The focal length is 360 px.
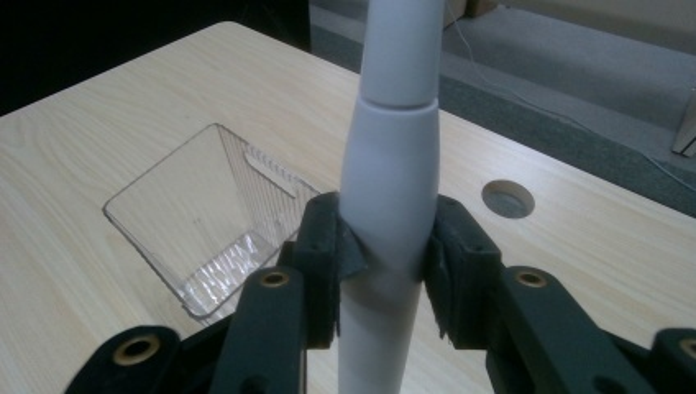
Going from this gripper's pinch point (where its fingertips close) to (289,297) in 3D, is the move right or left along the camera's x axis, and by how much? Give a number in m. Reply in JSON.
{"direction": "left", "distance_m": 0.019}

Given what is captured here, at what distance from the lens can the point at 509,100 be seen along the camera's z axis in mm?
1542

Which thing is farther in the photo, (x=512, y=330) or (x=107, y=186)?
(x=107, y=186)

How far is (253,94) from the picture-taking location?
46.9cm

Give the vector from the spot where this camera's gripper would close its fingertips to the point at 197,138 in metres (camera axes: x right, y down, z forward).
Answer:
(-0.109, -0.048, 0.127)

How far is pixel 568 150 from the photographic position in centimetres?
135.2

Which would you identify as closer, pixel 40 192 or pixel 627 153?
pixel 40 192

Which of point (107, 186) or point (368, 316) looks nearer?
point (368, 316)

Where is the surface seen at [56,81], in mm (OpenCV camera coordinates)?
(-530, -214, 647)

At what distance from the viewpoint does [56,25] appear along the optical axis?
617 mm

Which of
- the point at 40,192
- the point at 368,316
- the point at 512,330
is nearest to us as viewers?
the point at 512,330

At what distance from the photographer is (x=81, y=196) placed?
0.354 meters

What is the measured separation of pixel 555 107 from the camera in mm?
1509

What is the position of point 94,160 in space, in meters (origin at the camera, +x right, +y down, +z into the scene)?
(-0.280, -0.042, 0.392)

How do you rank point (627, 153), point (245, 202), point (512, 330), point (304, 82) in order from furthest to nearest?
point (627, 153) > point (304, 82) > point (245, 202) > point (512, 330)

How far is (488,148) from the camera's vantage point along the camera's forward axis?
0.396 metres

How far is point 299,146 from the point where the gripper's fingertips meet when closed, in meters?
0.303

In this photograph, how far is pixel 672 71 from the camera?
1655 mm

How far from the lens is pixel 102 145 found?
409 mm

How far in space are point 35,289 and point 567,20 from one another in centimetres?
158.5

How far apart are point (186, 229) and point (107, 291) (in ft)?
0.307

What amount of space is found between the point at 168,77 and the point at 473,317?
54.2 cm

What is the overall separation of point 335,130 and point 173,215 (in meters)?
0.218

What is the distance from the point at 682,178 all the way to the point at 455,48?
1.095 meters

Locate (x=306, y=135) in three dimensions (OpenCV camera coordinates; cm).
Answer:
(-4.7, -7.3, 41.4)

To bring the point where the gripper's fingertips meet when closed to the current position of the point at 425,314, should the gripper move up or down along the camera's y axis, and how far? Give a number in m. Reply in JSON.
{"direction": "down", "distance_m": 0.081}

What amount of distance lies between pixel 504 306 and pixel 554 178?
13.81 inches
